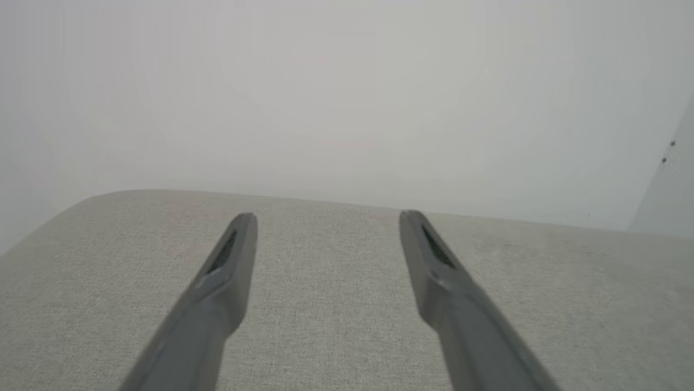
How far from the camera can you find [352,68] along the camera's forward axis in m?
0.62

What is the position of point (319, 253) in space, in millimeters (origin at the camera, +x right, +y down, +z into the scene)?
(-30, 64, 394)

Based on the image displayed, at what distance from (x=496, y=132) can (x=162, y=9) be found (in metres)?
0.63

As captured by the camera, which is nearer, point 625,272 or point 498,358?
point 498,358

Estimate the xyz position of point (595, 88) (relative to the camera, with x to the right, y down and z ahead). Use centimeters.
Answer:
(46.7, -20.2, 67.2)

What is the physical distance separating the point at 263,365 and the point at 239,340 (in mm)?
29

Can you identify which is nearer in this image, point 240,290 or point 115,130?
point 240,290

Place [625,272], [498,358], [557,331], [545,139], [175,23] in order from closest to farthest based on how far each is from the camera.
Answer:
1. [498,358]
2. [557,331]
3. [625,272]
4. [175,23]
5. [545,139]

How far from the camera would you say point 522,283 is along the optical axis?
382 millimetres

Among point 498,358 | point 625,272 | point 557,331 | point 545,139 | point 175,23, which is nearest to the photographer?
point 498,358

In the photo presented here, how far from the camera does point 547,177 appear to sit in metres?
0.74

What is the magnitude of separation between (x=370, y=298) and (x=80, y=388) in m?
0.23

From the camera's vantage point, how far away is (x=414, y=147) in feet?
2.27

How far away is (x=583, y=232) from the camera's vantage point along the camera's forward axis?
540 millimetres

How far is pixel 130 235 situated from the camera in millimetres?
396

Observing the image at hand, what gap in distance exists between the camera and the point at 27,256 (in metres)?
0.35

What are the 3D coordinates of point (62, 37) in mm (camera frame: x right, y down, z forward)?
(-476, -265, 560)

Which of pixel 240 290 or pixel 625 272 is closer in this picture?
pixel 240 290

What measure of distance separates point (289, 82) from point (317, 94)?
54mm

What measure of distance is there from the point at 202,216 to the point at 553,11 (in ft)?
2.16

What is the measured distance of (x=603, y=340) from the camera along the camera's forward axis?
1.047 feet

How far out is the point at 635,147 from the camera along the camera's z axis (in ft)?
2.39

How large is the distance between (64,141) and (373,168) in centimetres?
58.6
